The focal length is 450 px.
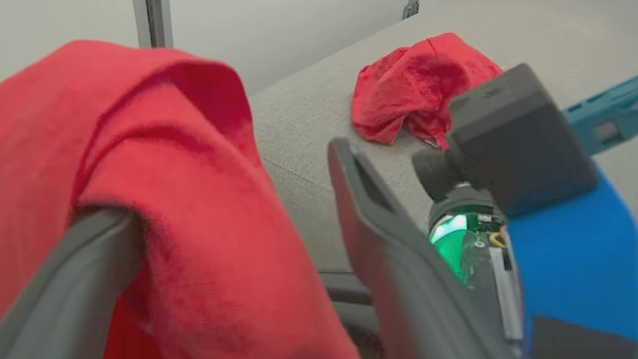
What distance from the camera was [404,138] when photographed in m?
0.54

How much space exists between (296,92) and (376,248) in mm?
596

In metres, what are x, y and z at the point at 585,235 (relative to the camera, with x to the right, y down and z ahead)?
(0.061, 0.013, 0.113)

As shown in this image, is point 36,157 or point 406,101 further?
point 406,101

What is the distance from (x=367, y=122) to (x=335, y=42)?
0.80 metres

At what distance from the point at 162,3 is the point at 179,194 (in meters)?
0.75

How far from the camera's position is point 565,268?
11.2 cm

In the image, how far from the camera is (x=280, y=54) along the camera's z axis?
107.0cm

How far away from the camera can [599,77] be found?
72.0 cm

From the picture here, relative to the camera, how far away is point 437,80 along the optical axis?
51.0 cm

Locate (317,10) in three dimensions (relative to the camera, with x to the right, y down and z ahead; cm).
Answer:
(-0.1, -43.5, 111.7)

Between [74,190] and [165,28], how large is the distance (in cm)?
75.9

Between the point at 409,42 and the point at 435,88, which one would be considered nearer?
the point at 435,88

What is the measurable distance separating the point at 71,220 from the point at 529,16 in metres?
1.06

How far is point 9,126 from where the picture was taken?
0.286 feet

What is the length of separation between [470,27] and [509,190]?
83.5 centimetres

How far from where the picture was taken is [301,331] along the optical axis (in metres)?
0.09

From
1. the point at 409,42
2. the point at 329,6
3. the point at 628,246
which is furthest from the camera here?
the point at 329,6

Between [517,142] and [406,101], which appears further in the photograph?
[406,101]

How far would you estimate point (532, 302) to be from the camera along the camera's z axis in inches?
4.45

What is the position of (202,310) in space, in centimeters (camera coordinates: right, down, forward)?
(-2.2, 2.4, 8.4)

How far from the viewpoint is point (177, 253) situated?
0.08m

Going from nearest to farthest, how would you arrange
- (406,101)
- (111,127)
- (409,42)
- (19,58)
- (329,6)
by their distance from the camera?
(111,127), (406,101), (19,58), (409,42), (329,6)
